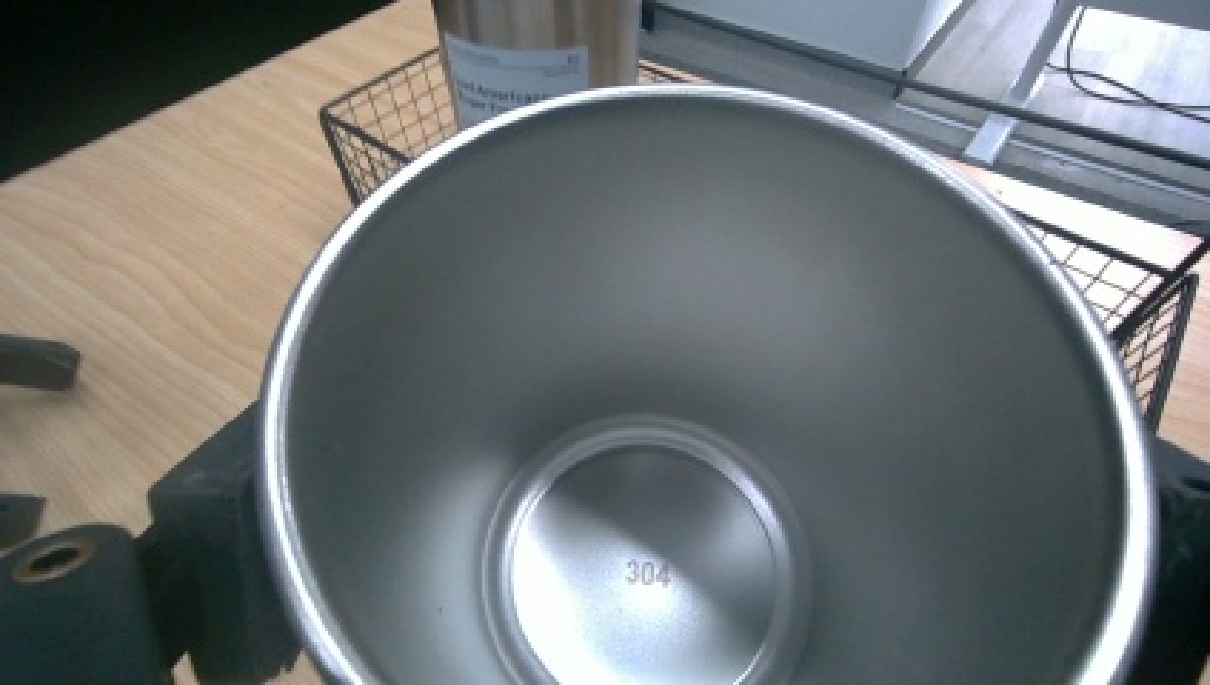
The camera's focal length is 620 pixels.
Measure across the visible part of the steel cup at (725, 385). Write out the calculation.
Actual size ≈ 9.2 cm
Edge pixels: (263, 385), (1125, 385)
Size in pixels = 1125 - 263 = 862 px
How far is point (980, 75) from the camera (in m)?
1.724
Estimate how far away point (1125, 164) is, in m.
1.510
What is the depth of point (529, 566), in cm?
11.6
